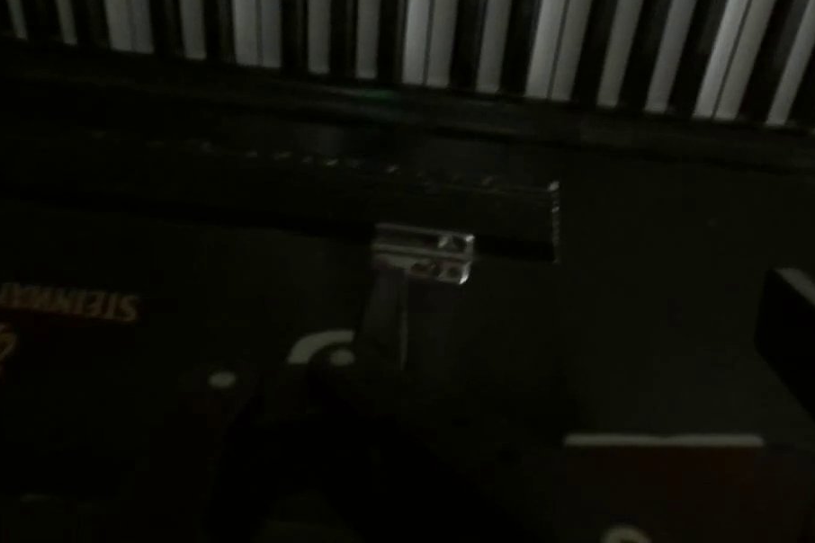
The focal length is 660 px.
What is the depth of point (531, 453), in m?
0.086
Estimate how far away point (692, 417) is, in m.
0.259
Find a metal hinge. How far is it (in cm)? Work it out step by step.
Pixel: (425, 254)
Opposite edges: (370, 245), (474, 261)
Size in the image = sqrt((474 - 370)^2 + (261 - 245)^2) = 105 px
Real size: about 4.7 cm
Distance = focal length * real size / size in the image = 660 * 4.7 / 105 = 29.5 cm
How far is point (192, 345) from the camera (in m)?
0.277
